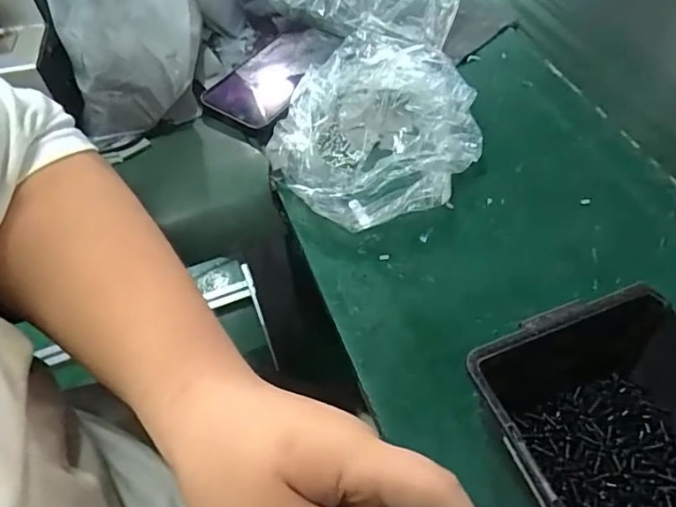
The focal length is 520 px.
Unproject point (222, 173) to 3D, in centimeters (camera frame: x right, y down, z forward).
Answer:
(-9.5, -6.6, 42.3)

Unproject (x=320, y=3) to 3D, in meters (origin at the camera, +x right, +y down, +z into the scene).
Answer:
(-0.017, -0.240, 0.497)

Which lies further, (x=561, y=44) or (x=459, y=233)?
(x=561, y=44)

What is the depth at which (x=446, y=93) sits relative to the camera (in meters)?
0.423

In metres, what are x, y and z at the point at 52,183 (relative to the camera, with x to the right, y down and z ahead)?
(-0.165, -0.041, 0.294)

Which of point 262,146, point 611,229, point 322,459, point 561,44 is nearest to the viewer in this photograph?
point 322,459

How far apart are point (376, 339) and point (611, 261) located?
0.177 metres

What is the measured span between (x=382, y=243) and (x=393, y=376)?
0.100 meters

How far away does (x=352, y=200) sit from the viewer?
15.01 inches

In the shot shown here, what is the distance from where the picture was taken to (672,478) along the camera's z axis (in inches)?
10.68

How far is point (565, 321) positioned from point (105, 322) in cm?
22.8

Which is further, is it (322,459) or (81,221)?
(81,221)

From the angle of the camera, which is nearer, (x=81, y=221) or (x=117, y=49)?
(x=81, y=221)

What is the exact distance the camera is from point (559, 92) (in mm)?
468

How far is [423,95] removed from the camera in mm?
412

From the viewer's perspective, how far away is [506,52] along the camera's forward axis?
1.651 feet

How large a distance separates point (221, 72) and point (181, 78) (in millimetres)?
45

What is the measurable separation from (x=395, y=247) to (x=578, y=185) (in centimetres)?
15.1

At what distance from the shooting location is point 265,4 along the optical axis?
509 millimetres

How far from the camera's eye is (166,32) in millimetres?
421

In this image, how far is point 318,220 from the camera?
0.390 meters

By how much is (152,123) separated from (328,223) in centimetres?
17.6

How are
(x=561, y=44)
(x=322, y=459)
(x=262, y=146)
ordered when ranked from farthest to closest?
(x=561, y=44), (x=262, y=146), (x=322, y=459)
